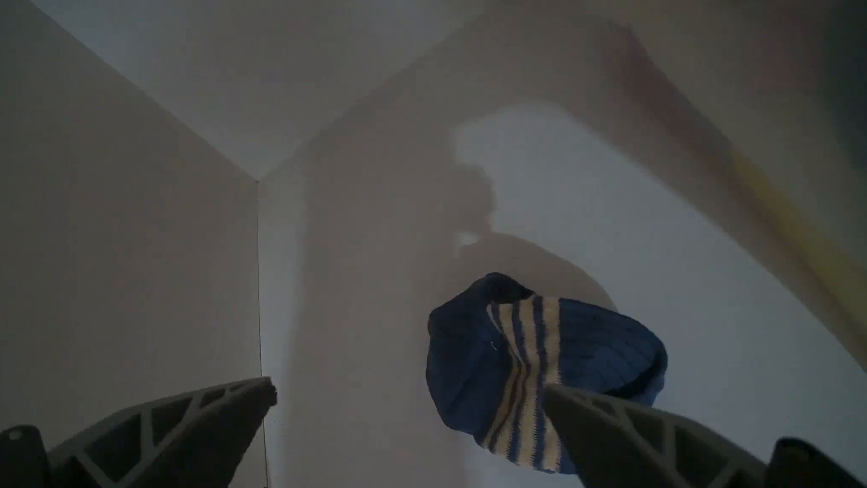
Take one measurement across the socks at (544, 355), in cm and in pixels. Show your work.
Real span ≈ 8.3 cm
Edges: (509, 461), (564, 298)
Span in pixels = √((564 - 509)² + (461 - 298)²) = 172 px
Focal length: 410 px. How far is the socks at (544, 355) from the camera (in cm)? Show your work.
Depth = focal length × real span / span in pixels = 410 × 8.3 / 172 = 19.8 cm
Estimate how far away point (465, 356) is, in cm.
23.0
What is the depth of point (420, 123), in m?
0.411
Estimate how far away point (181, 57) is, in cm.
39.8
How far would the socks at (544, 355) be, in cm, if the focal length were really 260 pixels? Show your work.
Depth = focal length × real span / span in pixels = 260 × 8.3 / 172 = 12.5 cm
